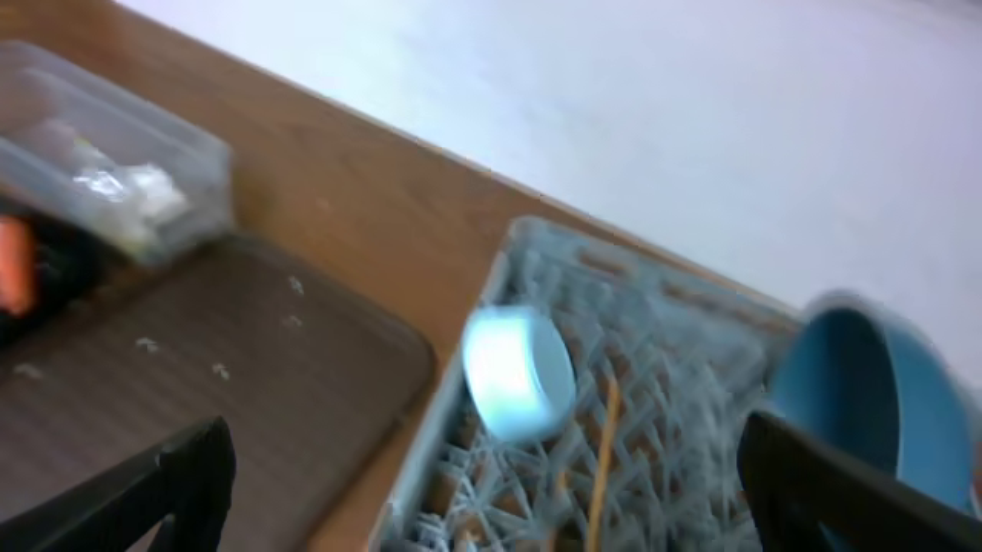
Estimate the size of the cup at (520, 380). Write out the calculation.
Actual size ≈ 10.9 cm
Edge pixels: (506, 307), (532, 441)
Apparent size = √((532 - 506)² + (441 - 307)²) = 136 px
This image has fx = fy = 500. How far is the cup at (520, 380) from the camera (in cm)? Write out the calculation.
Depth = focal length × actual size / apparent size = 500 × 10.9 / 136 = 40.1 cm
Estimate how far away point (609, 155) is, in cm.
65.1
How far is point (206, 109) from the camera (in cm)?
72.0
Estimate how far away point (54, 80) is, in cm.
58.7
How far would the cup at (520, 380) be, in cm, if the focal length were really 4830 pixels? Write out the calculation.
Depth = focal length × actual size / apparent size = 4830 × 10.9 / 136 = 387.1 cm
